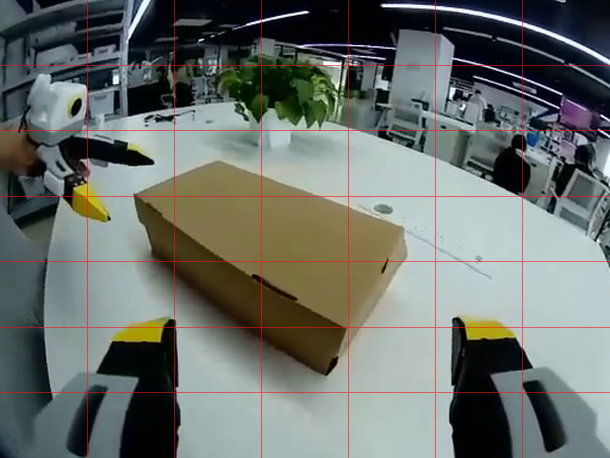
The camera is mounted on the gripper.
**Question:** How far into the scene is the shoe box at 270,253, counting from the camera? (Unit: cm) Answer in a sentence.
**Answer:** The shoe box at 270,253 sits about 21.5 centimeters away.

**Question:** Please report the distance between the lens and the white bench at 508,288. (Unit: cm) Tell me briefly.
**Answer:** Roughly 31.1 centimeters from the viewpoint.

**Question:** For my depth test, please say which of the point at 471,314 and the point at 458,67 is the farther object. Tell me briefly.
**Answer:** The point at 458,67.

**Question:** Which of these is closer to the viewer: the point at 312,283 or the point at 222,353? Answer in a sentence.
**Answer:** The point at 312,283 sits closer.

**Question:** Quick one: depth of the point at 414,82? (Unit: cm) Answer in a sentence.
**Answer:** The point at 414,82 sits about 437.3 centimeters away.

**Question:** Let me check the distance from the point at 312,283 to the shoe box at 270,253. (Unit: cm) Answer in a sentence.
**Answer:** I'd say 4.6 centimeters.

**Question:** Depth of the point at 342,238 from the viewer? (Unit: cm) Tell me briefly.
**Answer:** Around 24.3 centimeters.

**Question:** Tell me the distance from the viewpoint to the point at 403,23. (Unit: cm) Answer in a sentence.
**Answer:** I'd say 379.4 centimeters.

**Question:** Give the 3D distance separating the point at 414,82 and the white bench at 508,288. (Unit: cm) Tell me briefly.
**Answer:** Looks like 549.9 centimeters.

